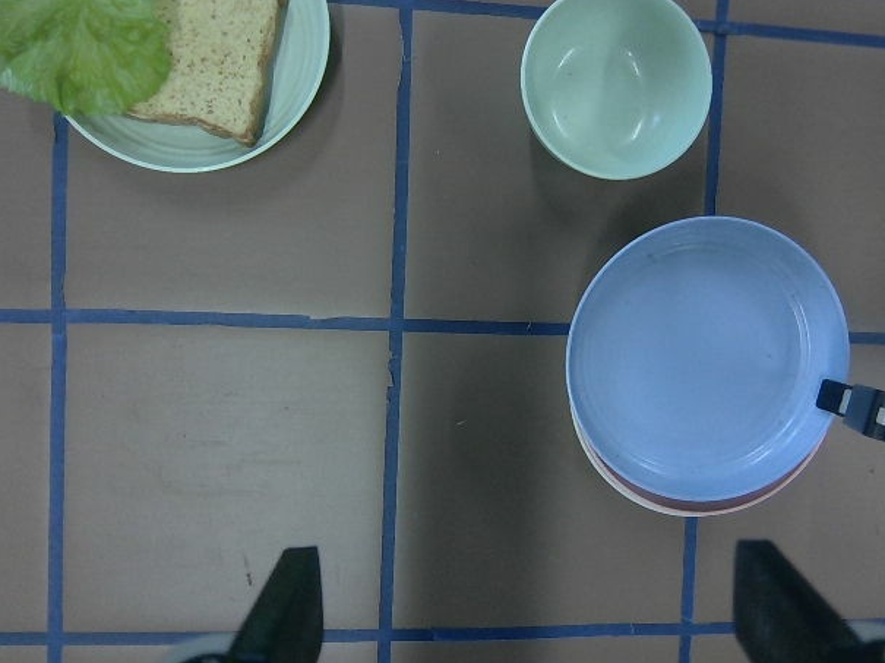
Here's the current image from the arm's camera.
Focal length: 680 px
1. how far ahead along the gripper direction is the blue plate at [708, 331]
37.4 centimeters
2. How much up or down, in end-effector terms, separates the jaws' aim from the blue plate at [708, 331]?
up by 0.3 centimeters
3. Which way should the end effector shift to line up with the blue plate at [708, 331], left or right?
right
